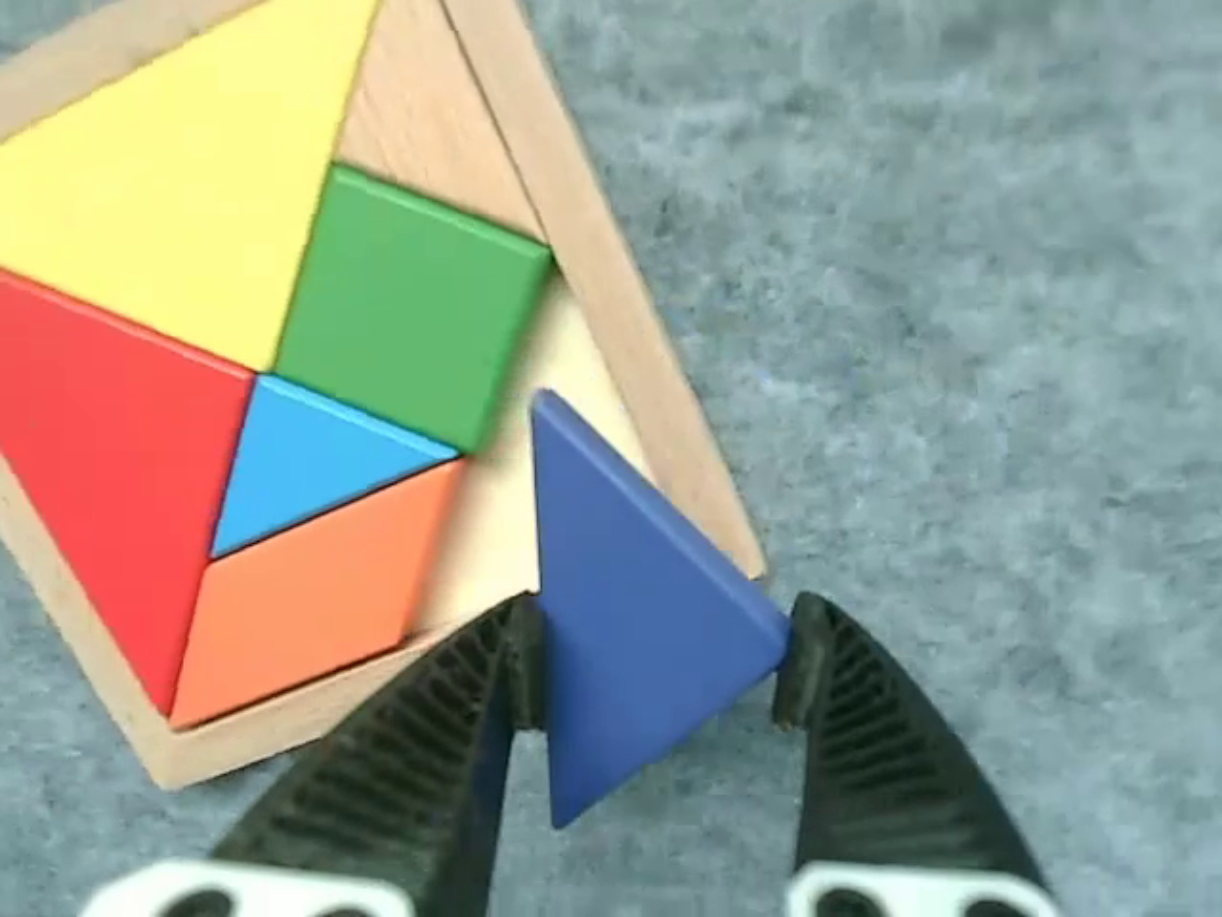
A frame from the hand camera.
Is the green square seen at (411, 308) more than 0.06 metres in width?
no
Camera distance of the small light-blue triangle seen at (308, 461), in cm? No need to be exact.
15 centimetres
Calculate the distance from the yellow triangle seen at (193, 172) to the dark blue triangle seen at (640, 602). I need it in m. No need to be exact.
0.10 metres
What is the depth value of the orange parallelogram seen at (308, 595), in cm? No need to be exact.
15 centimetres
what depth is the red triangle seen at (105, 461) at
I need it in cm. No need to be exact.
15 centimetres
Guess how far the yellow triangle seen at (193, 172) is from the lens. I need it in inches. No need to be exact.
6 inches
